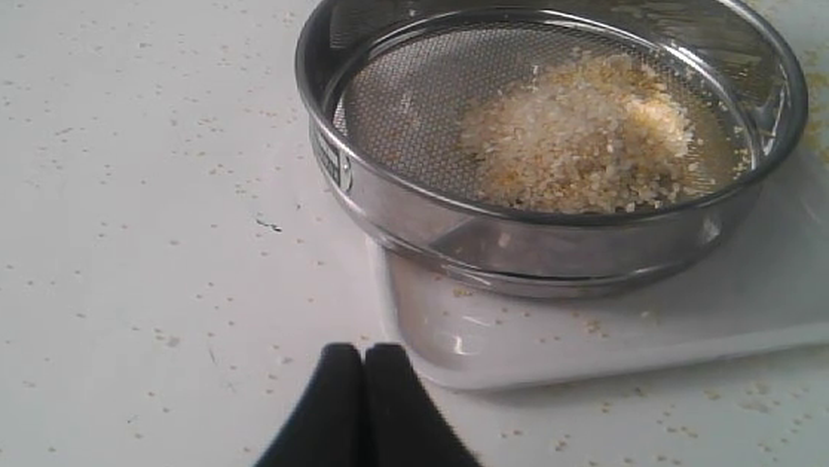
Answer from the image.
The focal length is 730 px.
Q: Is 'go right' good advice for getting the gripper to the sieve, judging by the camera view?
A: Yes
Q: Suppose the image is mirrored across its horizontal midline. Is the white tray @ column 755, row 298 then right or left of centre?
A: Right
